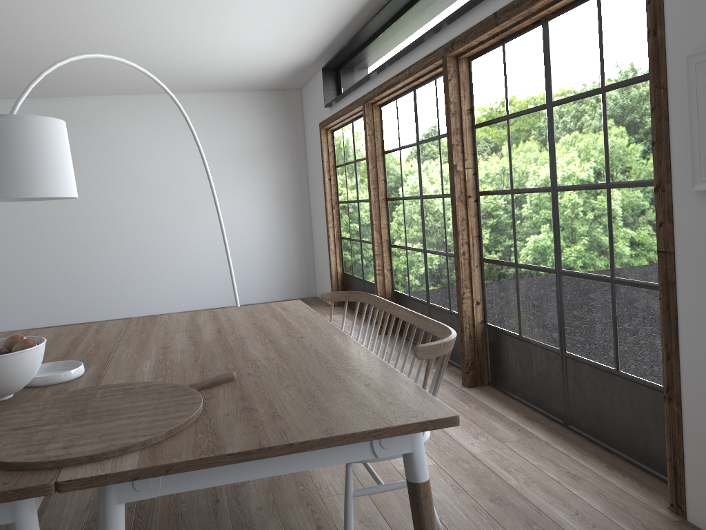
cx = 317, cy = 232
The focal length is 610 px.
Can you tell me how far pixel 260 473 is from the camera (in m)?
1.46

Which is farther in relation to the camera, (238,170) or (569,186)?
(238,170)

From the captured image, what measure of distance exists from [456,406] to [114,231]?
17.9 ft

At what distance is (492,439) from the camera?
317 centimetres

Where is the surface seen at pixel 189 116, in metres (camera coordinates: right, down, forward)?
(-1.67, -1.51, 7.94)

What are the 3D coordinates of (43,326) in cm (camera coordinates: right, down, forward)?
(-344, 117, 762)

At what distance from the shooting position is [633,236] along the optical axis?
264 cm

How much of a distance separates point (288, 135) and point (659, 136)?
6277 mm

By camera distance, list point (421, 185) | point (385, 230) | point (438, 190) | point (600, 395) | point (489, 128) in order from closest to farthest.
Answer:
point (600, 395) → point (489, 128) → point (438, 190) → point (421, 185) → point (385, 230)

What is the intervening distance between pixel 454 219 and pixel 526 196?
0.65 metres

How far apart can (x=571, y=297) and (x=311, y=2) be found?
2990 millimetres

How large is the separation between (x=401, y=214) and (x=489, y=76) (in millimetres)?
1858

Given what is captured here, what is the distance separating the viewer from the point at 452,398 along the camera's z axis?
151 inches

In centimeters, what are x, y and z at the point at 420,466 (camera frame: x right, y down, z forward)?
(26, 60, 155)

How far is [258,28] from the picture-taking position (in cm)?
533

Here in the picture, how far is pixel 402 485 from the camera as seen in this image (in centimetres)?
207

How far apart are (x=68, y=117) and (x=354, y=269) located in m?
4.05

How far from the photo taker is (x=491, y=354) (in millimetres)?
3980

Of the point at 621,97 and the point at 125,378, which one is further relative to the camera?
the point at 621,97

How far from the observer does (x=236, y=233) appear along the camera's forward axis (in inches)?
320

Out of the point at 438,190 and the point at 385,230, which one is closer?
the point at 438,190

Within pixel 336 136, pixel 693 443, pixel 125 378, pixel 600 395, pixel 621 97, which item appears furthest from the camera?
pixel 336 136

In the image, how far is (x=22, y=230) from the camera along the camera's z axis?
754 centimetres
